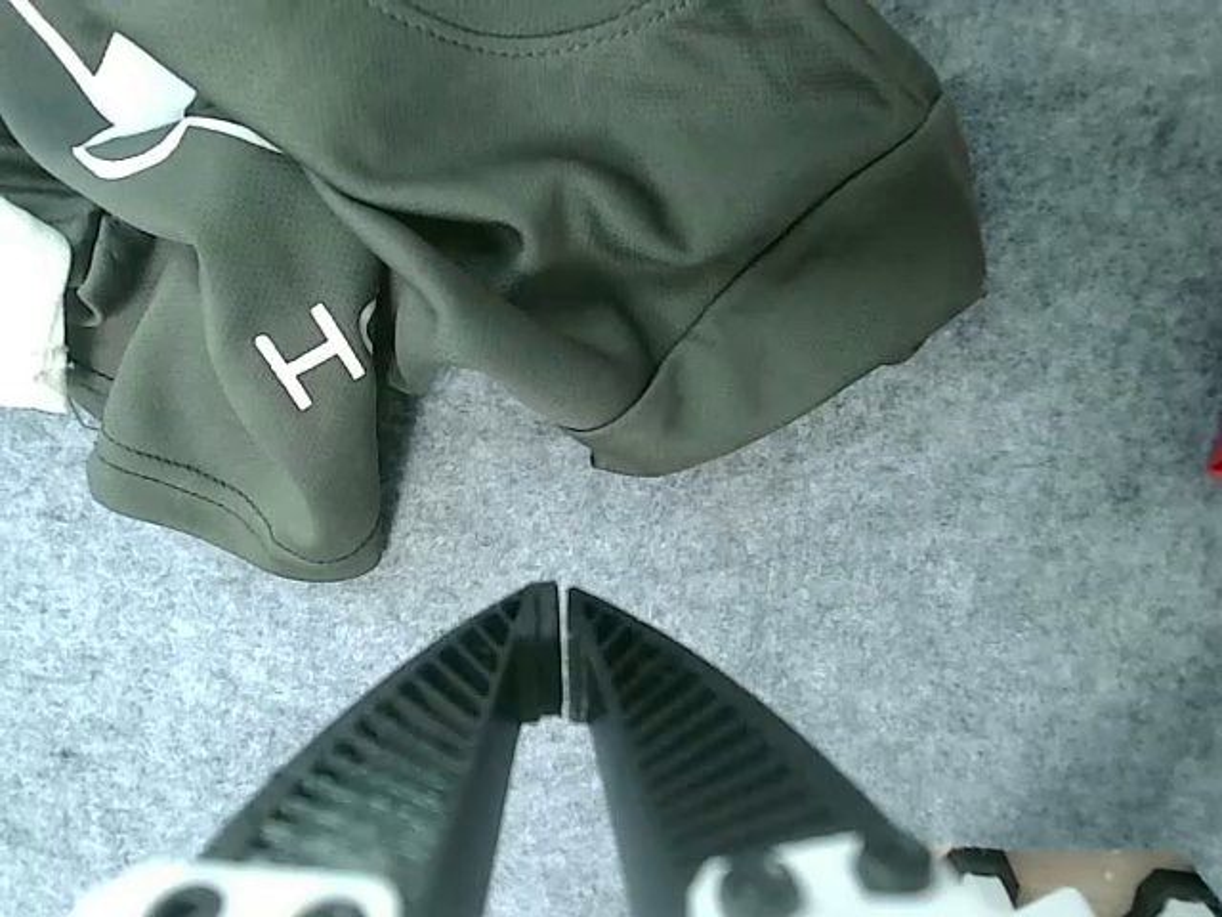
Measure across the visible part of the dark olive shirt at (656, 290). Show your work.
Physical size ≈ 21.2 cm
Edge pixels: (69, 290), (980, 290)
Apparent size = 980 − 69 = 911 px
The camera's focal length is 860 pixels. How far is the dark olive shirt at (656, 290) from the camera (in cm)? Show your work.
Depth = focal length × physical size ÷ apparent size = 860 × 21.2 ÷ 911 = 20.0 cm
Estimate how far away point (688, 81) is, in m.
0.183
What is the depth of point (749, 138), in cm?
18.3
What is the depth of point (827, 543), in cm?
23.2
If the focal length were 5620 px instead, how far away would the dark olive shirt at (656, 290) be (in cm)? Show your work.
Depth = focal length × physical size ÷ apparent size = 5620 × 21.2 ÷ 911 = 130.8 cm
